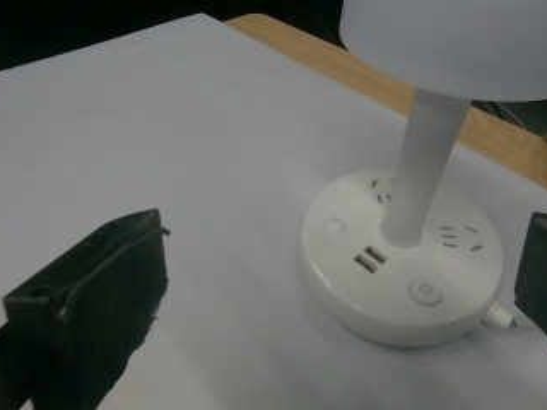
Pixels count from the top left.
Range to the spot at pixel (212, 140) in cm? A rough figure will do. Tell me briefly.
Somewhere near 33 cm.

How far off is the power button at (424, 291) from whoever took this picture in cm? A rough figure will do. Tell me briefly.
18 cm or so.

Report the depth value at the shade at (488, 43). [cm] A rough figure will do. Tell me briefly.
Close to 9 cm.

